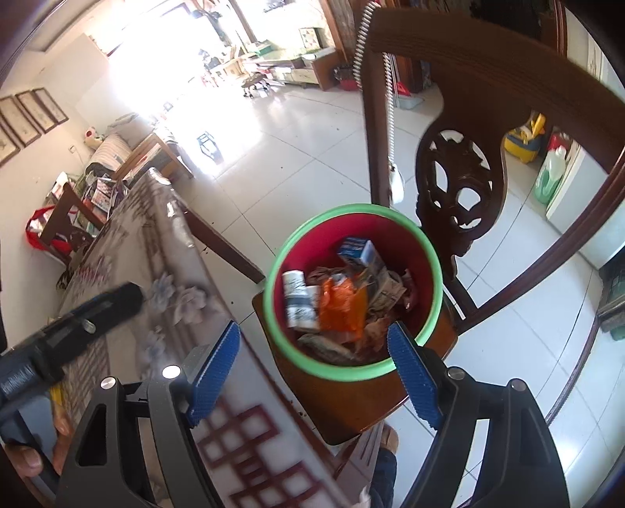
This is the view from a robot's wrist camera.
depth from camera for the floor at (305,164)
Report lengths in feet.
4.9
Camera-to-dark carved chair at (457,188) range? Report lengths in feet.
1.0
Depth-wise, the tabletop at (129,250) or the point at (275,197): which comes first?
tabletop at (129,250)
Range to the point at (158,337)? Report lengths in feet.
0.9
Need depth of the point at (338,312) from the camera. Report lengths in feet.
1.2
